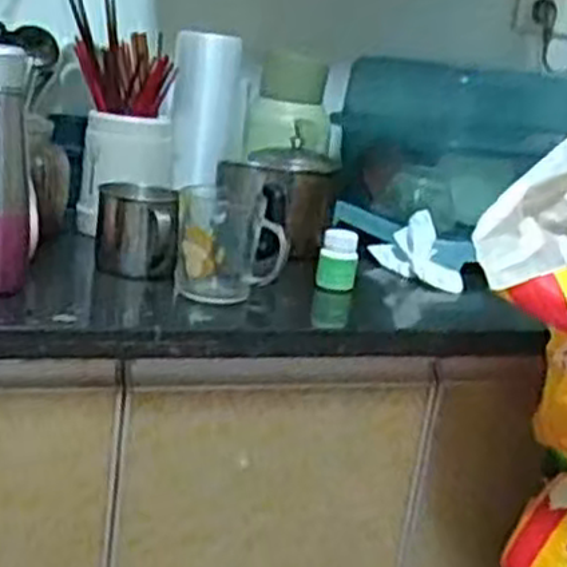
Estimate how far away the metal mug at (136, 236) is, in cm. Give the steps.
Endpoints: (137, 184), (137, 279)
Actual size ≈ 10.0 cm
Apparent size = 279 - 184 = 95 px
Focal length ≈ 950 px
Depth = focal length × actual size / apparent size = 950 × 10.0 / 95 = 100.0 cm
